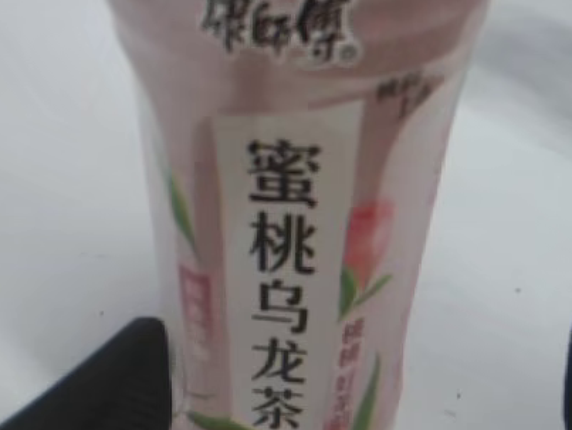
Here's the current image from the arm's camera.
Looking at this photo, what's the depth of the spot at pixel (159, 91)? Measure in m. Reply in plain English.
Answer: The spot at pixel (159, 91) sits 0.109 metres from the camera.
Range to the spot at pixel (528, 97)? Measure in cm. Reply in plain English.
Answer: The spot at pixel (528, 97) has a depth from the camera of 35.8 centimetres.
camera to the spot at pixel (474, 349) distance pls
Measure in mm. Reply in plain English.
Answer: The camera sees the spot at pixel (474, 349) at a depth of 239 millimetres.
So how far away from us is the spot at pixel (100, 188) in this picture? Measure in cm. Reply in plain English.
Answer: The camera sees the spot at pixel (100, 188) at a depth of 30.2 centimetres.
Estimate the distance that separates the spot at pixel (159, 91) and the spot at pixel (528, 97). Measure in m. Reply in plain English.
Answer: The spot at pixel (159, 91) and the spot at pixel (528, 97) are 0.293 metres apart.
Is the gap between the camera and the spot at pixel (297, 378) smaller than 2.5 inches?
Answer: no
